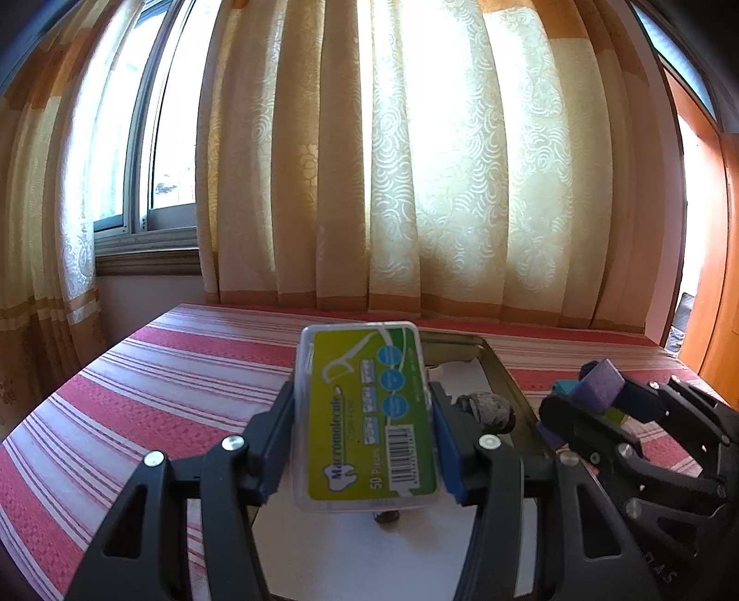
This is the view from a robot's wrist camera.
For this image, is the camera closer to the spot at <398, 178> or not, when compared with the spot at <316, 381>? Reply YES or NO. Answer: NO
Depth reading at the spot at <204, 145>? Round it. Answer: 0.39 m
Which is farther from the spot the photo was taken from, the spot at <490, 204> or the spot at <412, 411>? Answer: the spot at <490, 204>
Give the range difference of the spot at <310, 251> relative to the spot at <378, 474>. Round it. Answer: 0.39 m
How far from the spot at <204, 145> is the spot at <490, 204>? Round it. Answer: 0.52 m
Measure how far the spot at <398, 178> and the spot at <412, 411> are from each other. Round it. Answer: 0.39 m
